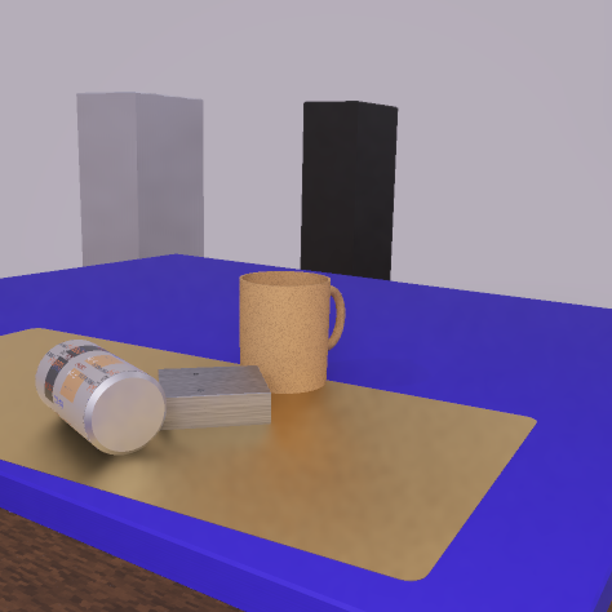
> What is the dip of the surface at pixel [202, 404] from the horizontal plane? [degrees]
90
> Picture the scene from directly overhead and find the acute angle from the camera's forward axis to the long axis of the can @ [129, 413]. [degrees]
37
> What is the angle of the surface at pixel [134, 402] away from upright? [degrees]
0
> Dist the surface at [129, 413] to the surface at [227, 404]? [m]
0.094
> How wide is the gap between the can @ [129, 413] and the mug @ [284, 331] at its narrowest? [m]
0.129
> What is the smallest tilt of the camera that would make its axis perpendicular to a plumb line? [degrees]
12
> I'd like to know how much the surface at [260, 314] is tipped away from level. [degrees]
89
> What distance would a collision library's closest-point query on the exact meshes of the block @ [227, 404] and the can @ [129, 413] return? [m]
0.009
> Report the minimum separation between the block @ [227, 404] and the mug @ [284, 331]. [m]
0.006
